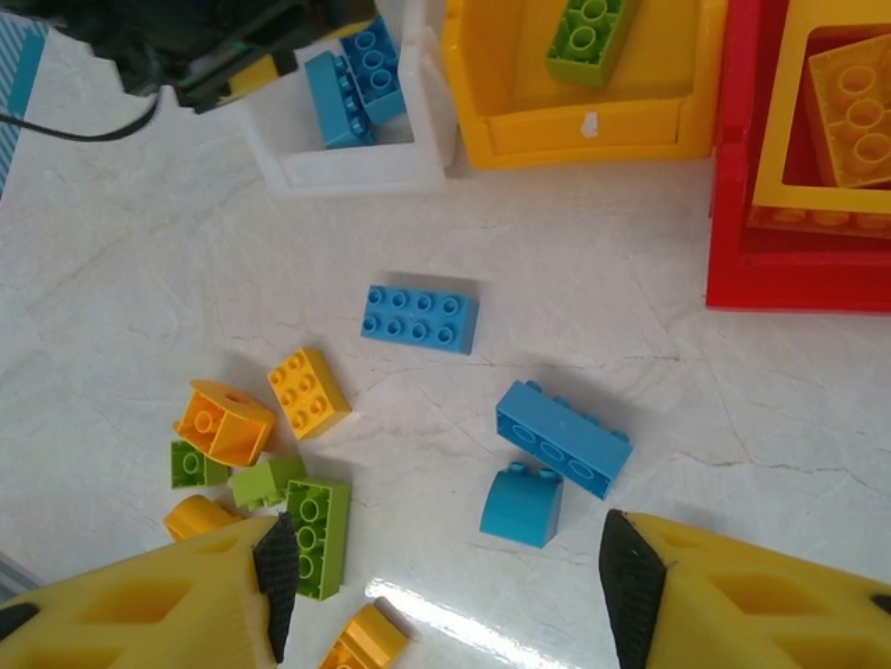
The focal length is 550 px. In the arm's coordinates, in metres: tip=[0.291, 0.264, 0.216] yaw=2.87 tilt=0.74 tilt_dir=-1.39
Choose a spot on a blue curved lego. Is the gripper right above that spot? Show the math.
Blue curved lego: pixel (521, 505)
Spot straight below the gripper: (593, 478)
Error right in the image: about -0.033 m
Error up in the image: about -0.012 m
Image right, in the arm's axes = (cos(yaw), sin(yaw)) = (cos(2.87), sin(2.87)) = (-0.963, 0.268)
Image up, in the arm's axes = (-sin(yaw), cos(yaw)) = (-0.268, -0.963)
Move = error right * image right + error up * image up = -0.033 * (-0.963, 0.268) + (-0.012) * (-0.268, -0.963) = (0.035, 0.003) m
Goal = tip + move = (0.291, 0.264) + (0.035, 0.003) = (0.326, 0.267) m
Distance to move = sqrt(0.035^2 + 0.003^2) = 0.035 m
Lined up (within 0.02 m)? 0.035 >= 0.02, so no
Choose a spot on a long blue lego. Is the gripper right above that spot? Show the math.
Long blue lego: pixel (563, 438)
Spot straight below the gripper: (593, 478)
Error right in the image: about -0.010 m
Error up in the image: about 0.019 m
Image right, in the arm's axes = (cos(yaw), sin(yaw)) = (cos(2.87), sin(2.87)) = (-0.963, 0.268)
Image up, in the arm's axes = (-sin(yaw), cos(yaw)) = (-0.268, -0.963)
Move = error right * image right + error up * image up = -0.010 * (-0.963, 0.268) + 0.019 * (-0.268, -0.963) = (0.005, -0.021) m
Goal = tip + move = (0.291, 0.264) + (0.005, -0.021) = (0.296, 0.243) m
Distance to move = sqrt(0.005^2 + (-0.021)^2) = 0.022 m
Lined up (within 0.02 m)? 0.022 >= 0.02, so no
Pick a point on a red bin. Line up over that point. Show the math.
Red bin: pixel (738, 209)
Spot straight below the gripper: (593, 478)
Error right in the image: about 0.068 m
Error up in the image: about 0.102 m
Image right, in the arm's axes = (cos(yaw), sin(yaw)) = (cos(2.87), sin(2.87)) = (-0.963, 0.268)
Image up, in the arm's axes = (-sin(yaw), cos(yaw)) = (-0.268, -0.963)
Move = error right * image right + error up * image up = 0.068 * (-0.963, 0.268) + 0.102 * (-0.268, -0.963) = (-0.093, -0.080) m
Goal = tip + move = (0.291, 0.264) + (-0.093, -0.080) = (0.198, 0.184) m
Distance to move = sqrt((-0.093)^2 + (-0.080)^2) = 0.123 m
Lined up already (within 0.02 m)? 0.123 >= 0.02, so no
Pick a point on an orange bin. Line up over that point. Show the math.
Orange bin: pixel (585, 126)
Spot straight below the gripper: (593, 478)
Error right in the image: about 0.012 m
Error up in the image: about 0.166 m
Image right, in the arm's axes = (cos(yaw), sin(yaw)) = (cos(2.87), sin(2.87)) = (-0.963, 0.268)
Image up, in the arm's axes = (-sin(yaw), cos(yaw)) = (-0.268, -0.963)
Move = error right * image right + error up * image up = 0.012 * (-0.963, 0.268) + 0.166 * (-0.268, -0.963) = (-0.056, -0.157) m
Goal = tip + move = (0.291, 0.264) + (-0.056, -0.157) = (0.235, 0.107) m
Distance to move = sqrt((-0.056)^2 + (-0.157)^2) = 0.167 m
Lined up already (within 0.02 m)? 0.167 >= 0.02, so no
